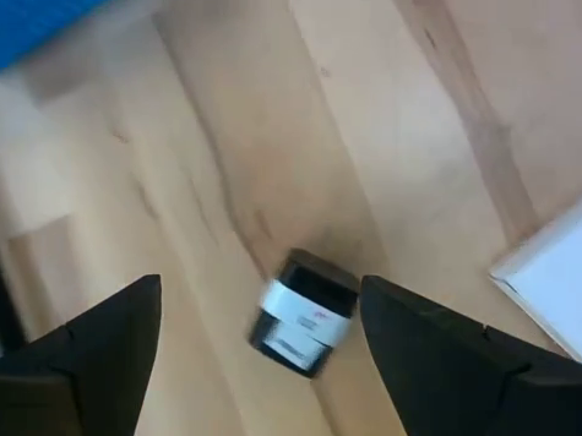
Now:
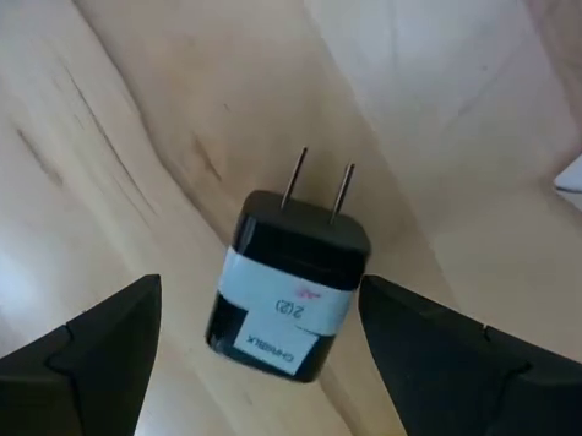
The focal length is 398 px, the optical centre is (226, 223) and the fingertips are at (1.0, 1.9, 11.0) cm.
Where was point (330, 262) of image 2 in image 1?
[338, 297]
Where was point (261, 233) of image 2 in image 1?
[298, 273]
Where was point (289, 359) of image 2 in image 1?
[302, 358]
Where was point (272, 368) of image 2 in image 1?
[289, 362]
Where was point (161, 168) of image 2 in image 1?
[229, 221]
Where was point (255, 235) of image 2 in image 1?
[294, 274]
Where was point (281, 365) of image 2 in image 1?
[296, 362]
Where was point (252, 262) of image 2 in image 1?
[289, 289]
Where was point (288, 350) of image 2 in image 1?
[302, 352]
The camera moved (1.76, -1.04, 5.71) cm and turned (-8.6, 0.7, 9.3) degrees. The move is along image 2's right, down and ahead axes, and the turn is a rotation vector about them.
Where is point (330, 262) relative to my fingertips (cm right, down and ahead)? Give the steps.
In image 1: (338, 297)
Lens distortion: small
With the camera's turn undone = (338, 297) rotated by (8.6, -0.7, -9.3) degrees = (337, 218)
Shift in y = 218 - 262 = -44 px
Pixels from centre = 218 - 223 = -5 px
Depth = (focal length · move down - pixels from centre · move ahead) / shift = (398 · (-1.04) - (-5) · 5.71) / (-44) = (-413.92 - (-28.55)) / (-44) = -385.37 / (-44) = 8.8 cm
Right of the camera = (x - centre x) · depth / focal length = (330 - 226) · 8.8 / 398 = 2.3 cm
Down from the camera = (y - centre y) · depth / focal length = (262 - 223) · 8.8 / 398 = 0.9 cm
From the fingertips = (right, down, depth) - fingertips = (2.3, 0.9, 8.8) - (1.0, 1.9, 11.0) = (1.3, -1.0, -2.2) cm
Is that point where the fingertips would close? maybe
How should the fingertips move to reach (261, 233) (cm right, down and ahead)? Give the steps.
In image 1: (298, 273)
Lens distortion: small
With the camera's turn undone = (298, 273) rotated by (8.6, -0.7, -9.3) degrees = (295, 201)
Shift in x = 295 - 261 = 34 px
Pixels from centre = 295 - 226 = 69 px
Depth = (focal length · move right - pixels from centre · move ahead) / shift = (398 · 1.76 - 69 · 5.71) / 34 = (700.48 - 393.99) / 34 = 306.49 / 34 = 9.0 cm
Right of the camera = (x - centre x) · depth / focal length = (261 - 226) · 9.0 / 398 = 0.8 cm
Down from the camera = (y - centre y) · depth / focal length = (233 - 223) · 9.0 / 398 = 0.2 cm
From the fingertips = (right, down, depth) - fingertips = (0.8, 0.2, 9.0) - (1.0, 1.9, 11.0) = (-0.2, -1.7, -2.0) cm
Is that point where the fingertips would close? no
